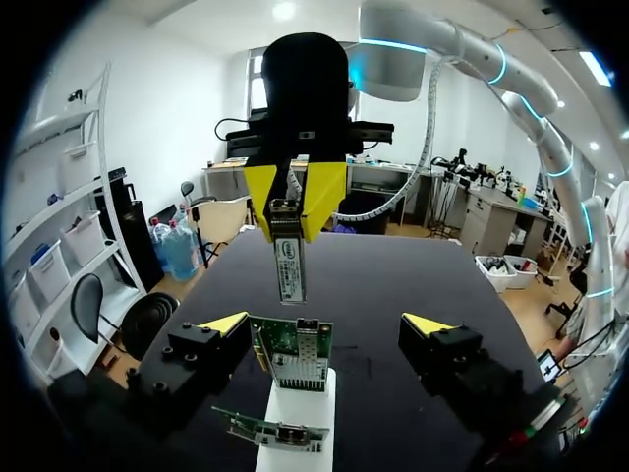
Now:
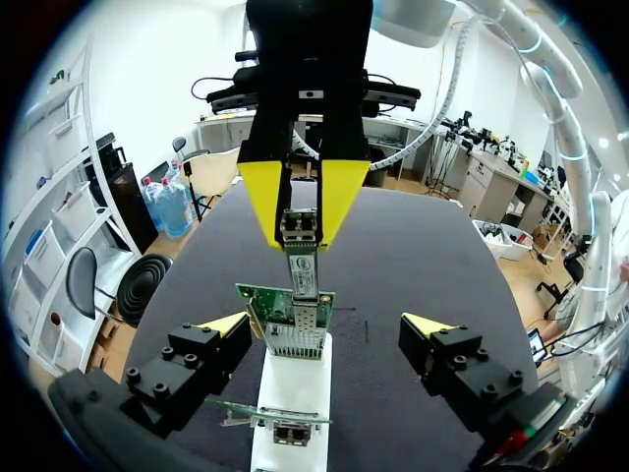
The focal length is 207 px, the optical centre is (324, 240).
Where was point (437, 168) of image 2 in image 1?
[438, 210]
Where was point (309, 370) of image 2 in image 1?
[312, 400]
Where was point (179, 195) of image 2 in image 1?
[186, 239]
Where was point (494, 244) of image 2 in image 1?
[499, 276]
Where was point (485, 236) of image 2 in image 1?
[488, 270]
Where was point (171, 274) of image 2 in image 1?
[178, 309]
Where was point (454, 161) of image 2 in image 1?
[454, 201]
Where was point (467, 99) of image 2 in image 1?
[461, 136]
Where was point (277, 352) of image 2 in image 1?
[283, 384]
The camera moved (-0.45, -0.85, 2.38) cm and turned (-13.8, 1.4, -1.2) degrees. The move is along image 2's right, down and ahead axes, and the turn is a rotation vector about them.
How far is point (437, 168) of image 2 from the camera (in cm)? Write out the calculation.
Match in image 1: (438, 210)
Lens distortion: too large to triangulate
Depth by eye ≈ 218.5 cm
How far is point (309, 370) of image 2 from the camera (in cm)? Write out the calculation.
Match in image 1: (312, 400)
Lens distortion: too large to triangulate
Depth by eye ≈ 19.8 cm
